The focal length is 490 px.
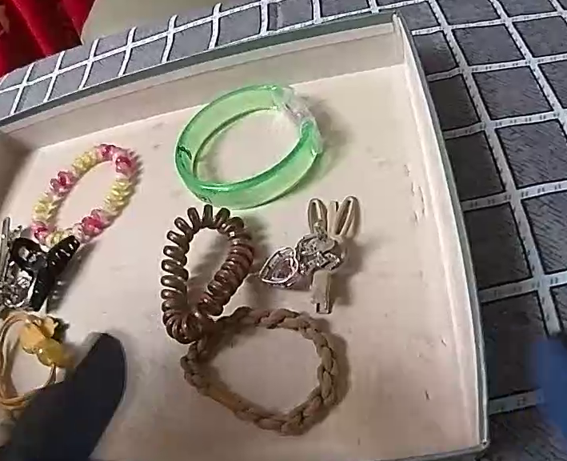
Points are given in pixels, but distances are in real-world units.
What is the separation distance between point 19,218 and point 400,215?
23.3 centimetres

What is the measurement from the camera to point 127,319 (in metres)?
0.215

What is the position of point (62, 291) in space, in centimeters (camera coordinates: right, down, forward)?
(-11.5, 3.3, 23.7)

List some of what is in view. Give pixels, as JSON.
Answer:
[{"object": "braided brown band", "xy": [264, 370]}, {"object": "coiled brown hair tie", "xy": [205, 266]}]

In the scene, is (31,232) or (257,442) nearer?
(257,442)

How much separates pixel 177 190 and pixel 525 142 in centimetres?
17.4

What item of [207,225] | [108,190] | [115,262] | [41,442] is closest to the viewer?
[41,442]

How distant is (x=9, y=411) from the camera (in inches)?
8.18

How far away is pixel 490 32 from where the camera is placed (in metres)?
0.257

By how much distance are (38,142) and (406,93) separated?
25.1 cm

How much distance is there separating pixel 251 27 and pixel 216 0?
0.794 ft

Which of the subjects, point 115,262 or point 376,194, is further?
point 115,262

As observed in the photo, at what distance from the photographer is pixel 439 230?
0.195m

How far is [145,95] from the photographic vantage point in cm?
28.3

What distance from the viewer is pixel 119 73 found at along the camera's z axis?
1.177 ft

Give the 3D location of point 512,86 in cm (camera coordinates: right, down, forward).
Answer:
(11.8, -7.4, 22.8)

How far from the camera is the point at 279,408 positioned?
17.4 centimetres

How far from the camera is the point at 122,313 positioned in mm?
218
